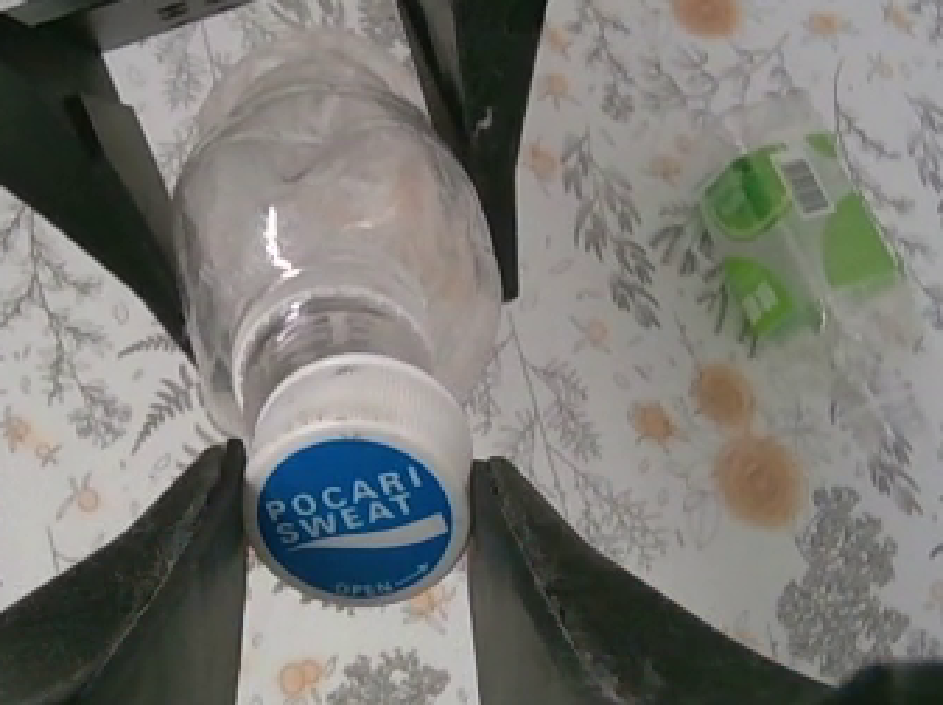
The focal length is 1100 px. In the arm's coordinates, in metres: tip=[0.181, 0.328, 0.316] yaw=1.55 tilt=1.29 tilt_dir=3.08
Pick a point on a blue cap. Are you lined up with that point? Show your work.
Blue cap: at (356, 504)
Spot straight below the gripper: (359, 478)
Error right in the picture ≈ -0.002 m
Error up in the picture ≈ -0.007 m
Picture right, in the arm's axes = (cos(yaw), sin(yaw)) = (cos(1.55), sin(1.55)) = (0.021, 1.000)
Picture up, in the arm's axes = (-sin(yaw), cos(yaw)) = (-1.000, 0.021)
Move = error right × picture right + error up × picture up = -0.002 × (0.021, 1.000) + (-0.007) × (-1.000, 0.021) = (0.007, -0.002) m
Target = tip + move = (0.181, 0.328) + (0.007, -0.002) = (0.188, 0.326) m
Length of the move = √(0.007² + (-0.002)²) = 0.007 m
Lined up (within 0.02 m)? 0.007 < 0.02, so yes
